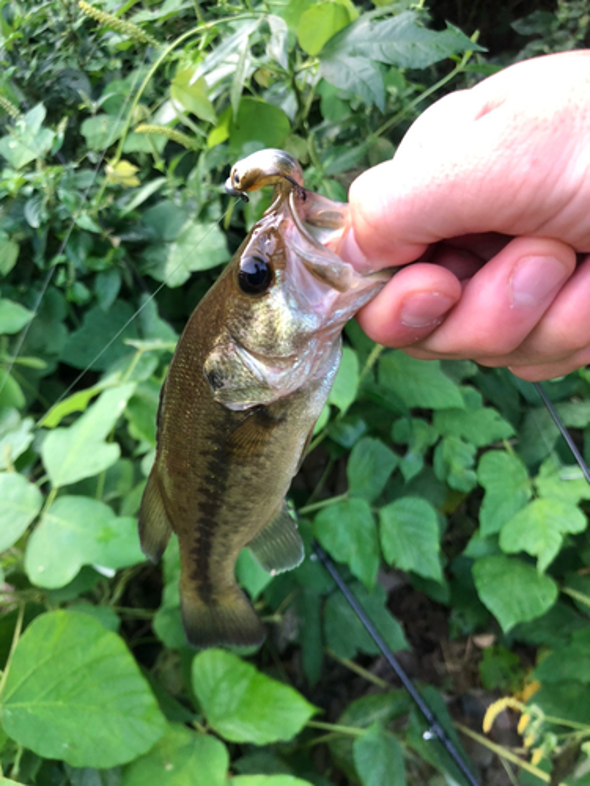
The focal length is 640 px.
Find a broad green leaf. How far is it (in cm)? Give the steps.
Pixel: (246, 700)
Edges: (192, 668), (299, 730)
Size in pixels = √((299 − 192)² + (730 − 668)²) = 124 px
True size ≈ 5.2 cm
Distance = focal length × true size / size in pixels = 640 × 5.2 / 124 = 26.8 cm
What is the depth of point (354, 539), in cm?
30.4
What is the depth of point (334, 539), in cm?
30.6
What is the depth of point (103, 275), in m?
0.357
